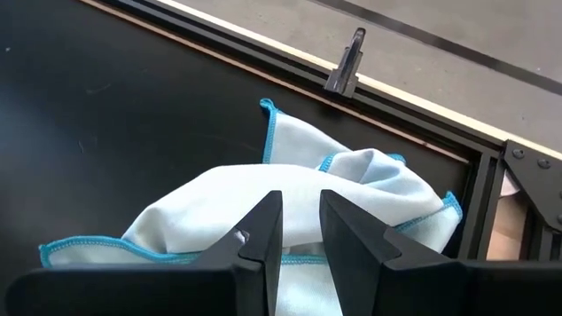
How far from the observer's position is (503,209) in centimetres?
23.4

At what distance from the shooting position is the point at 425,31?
4.626 ft

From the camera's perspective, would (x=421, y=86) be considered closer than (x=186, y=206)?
No

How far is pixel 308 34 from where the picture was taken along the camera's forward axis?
1.39 metres

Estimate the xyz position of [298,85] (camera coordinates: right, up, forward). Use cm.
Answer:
(1.7, 7.2, 28.8)

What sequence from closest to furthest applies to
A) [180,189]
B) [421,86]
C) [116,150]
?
[180,189], [116,150], [421,86]

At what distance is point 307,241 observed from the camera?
0.619 ft

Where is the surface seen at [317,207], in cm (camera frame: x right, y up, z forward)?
(2.5, -3.3, 19.3)

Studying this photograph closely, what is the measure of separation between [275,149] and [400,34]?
1.43 metres

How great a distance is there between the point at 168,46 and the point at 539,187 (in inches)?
14.39

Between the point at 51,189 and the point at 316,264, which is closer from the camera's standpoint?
the point at 316,264

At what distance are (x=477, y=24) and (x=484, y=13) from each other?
0.09 metres

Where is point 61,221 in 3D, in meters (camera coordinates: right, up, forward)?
(-0.183, -0.053, 0.238)

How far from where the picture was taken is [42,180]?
0.25 m

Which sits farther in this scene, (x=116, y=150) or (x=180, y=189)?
(x=116, y=150)

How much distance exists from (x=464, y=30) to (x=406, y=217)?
163.0 cm

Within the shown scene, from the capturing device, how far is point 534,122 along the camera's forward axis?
121.9 centimetres

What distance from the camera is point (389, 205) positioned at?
0.601 feet

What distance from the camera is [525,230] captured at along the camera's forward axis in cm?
22.9

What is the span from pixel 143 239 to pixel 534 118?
1.58 meters

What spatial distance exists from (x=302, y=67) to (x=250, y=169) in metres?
0.12

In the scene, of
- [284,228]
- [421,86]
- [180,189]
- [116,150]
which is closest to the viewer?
[284,228]

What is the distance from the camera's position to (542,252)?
214mm
